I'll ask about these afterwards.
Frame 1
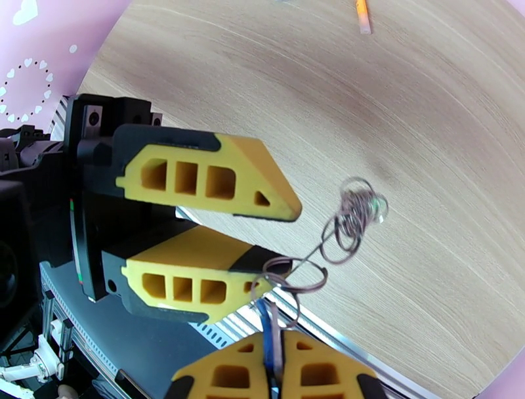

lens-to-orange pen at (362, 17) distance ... 31 centimeters
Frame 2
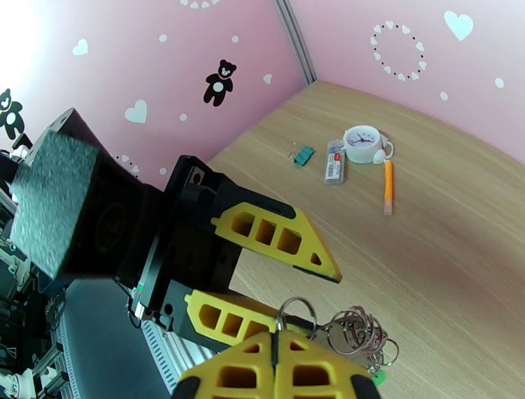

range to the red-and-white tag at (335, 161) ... 60 centimeters
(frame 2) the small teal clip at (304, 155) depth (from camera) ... 65 centimeters
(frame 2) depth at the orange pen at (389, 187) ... 51 centimeters
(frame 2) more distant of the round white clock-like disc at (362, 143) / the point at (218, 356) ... the round white clock-like disc at (362, 143)
